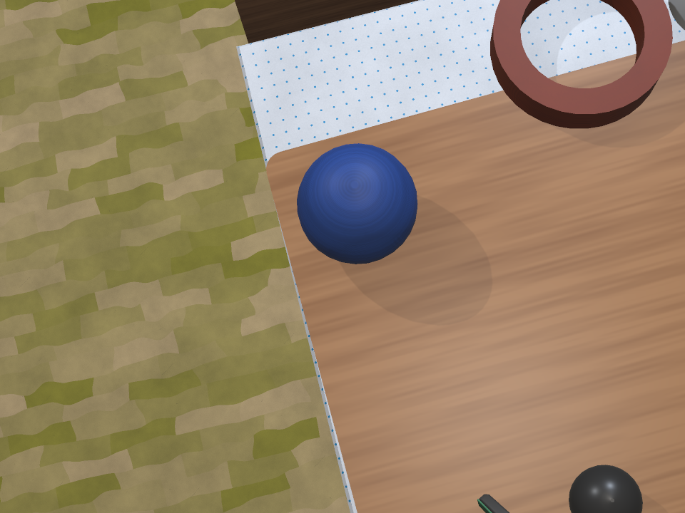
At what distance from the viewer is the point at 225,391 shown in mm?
1510

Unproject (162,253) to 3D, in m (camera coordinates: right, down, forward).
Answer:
(-0.270, -0.005, 1.568)

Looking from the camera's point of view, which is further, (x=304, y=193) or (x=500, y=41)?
(x=500, y=41)

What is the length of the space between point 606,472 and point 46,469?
3.608ft

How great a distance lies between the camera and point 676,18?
2.197 ft

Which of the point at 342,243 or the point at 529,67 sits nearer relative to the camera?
the point at 342,243

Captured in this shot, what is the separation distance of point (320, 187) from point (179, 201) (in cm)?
102.6

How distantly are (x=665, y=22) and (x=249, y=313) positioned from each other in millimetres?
979

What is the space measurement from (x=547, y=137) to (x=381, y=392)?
192mm

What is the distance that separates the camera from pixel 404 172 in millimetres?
601

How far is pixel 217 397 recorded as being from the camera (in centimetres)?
150.9

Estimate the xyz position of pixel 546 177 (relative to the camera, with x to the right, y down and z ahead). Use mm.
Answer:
(127, -49, 651)

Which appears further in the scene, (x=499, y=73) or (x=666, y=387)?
(x=499, y=73)

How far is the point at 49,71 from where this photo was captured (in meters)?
1.654

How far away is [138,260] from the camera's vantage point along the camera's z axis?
156.7cm

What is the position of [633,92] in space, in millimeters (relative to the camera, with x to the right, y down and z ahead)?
(177, -100, 636)

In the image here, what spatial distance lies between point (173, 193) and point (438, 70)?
3.179 ft

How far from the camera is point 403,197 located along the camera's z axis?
0.592 metres

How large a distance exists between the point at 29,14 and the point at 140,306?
1.712 ft

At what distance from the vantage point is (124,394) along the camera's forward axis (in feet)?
4.978

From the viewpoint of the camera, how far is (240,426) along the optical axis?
149.6cm
